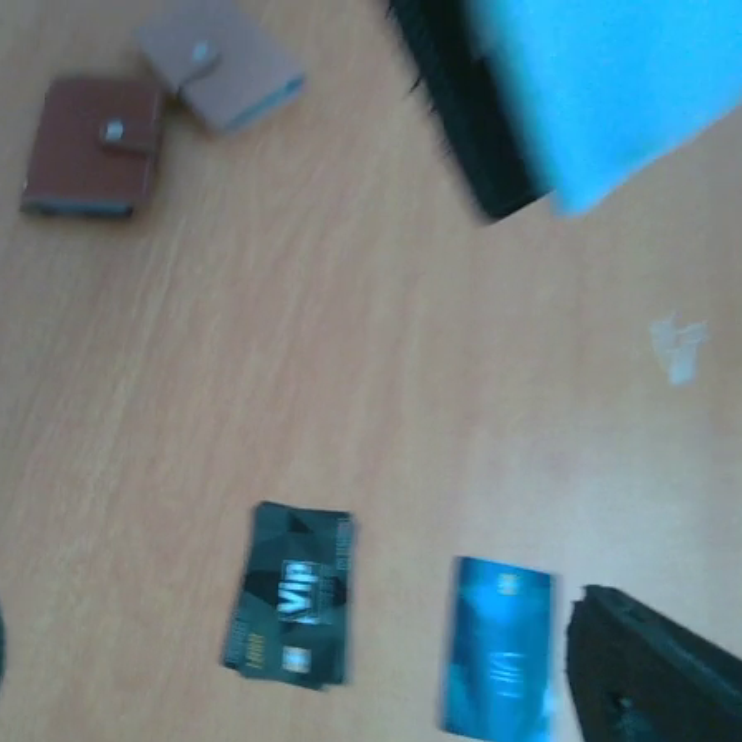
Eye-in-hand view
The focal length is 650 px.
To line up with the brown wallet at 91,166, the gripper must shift left.
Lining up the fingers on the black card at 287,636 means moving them 0.001 meters to the right and 0.178 meters down.
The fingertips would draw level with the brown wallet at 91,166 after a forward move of 0.352 meters.
